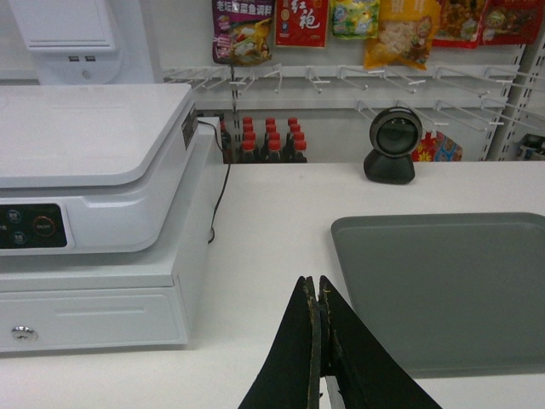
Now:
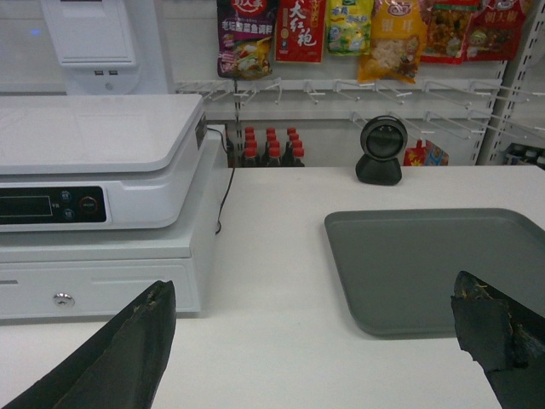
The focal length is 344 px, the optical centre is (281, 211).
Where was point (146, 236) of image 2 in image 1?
[120, 260]
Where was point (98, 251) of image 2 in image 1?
[60, 280]
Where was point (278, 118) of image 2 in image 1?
[278, 108]
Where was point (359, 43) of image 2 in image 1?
[366, 26]
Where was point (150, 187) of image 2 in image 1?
[120, 203]
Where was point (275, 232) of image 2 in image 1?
[275, 240]
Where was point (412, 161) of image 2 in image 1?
[420, 153]
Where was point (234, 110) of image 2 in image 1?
[231, 99]
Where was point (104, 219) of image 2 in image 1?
[64, 243]
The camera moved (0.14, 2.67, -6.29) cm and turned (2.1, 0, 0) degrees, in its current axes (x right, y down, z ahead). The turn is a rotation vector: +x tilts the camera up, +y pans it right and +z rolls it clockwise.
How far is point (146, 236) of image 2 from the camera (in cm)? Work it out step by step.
In image 1: (120, 260)
Lens distortion: small
Corrected for the turn = (120, 260) rotated by (-2.1, 0, 0) degrees = (119, 273)
Parallax in y = 273 - 236 = 37 px
Pixels from centre = 273 - 211 = 62 px
Depth = (focal length * move down - pixels from centre * move ahead) / parallax = (344 * 2.67 - 62 * (-6.29)) / 37 = (918.48 - (-389.98)) / 37 = 1308.46 / 37 = 35.4 cm
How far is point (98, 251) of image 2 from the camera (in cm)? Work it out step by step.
In image 1: (60, 280)
Lens distortion: small
Corrected for the turn = (60, 280) rotated by (-2.1, 0, 0) degrees = (58, 293)
Parallax in y = 293 - 251 = 42 px
Pixels from centre = 293 - 211 = 82 px
Depth = (focal length * move down - pixels from centre * move ahead) / parallax = (344 * 2.67 - 82 * (-6.29)) / 42 = (918.48 - (-515.78)) / 42 = 1434.26 / 42 = 34.1 cm
